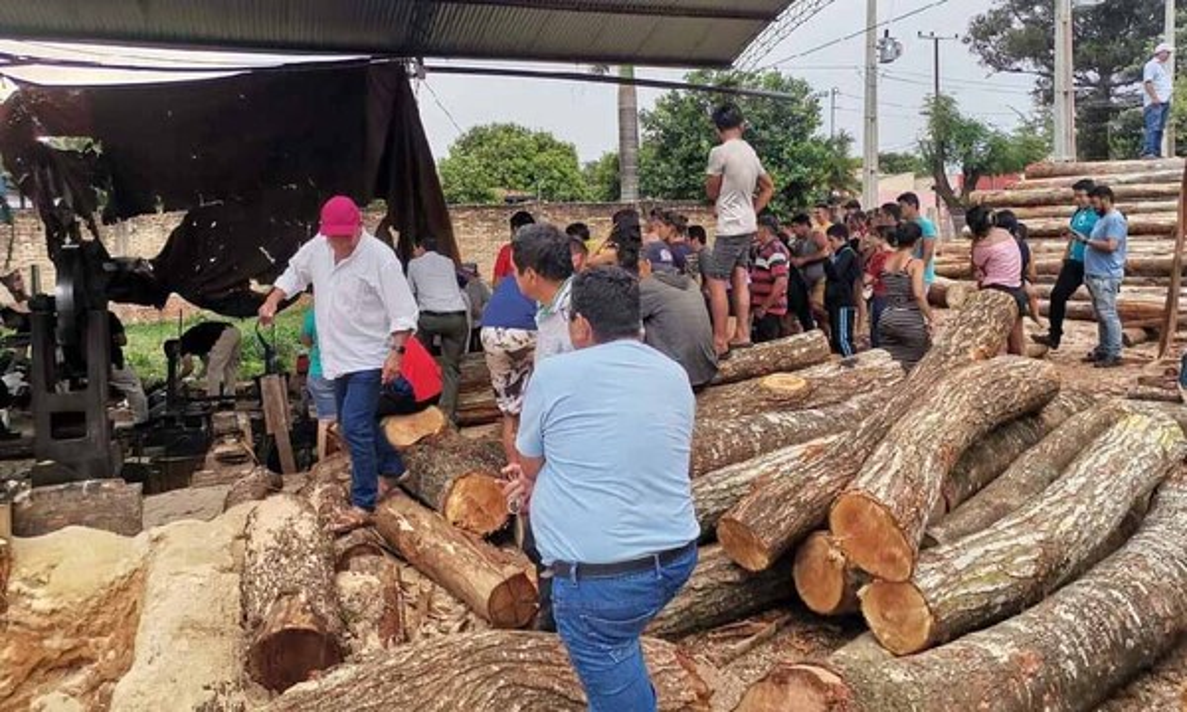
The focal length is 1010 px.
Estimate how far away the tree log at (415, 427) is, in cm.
580.5
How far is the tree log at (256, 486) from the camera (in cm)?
588.3
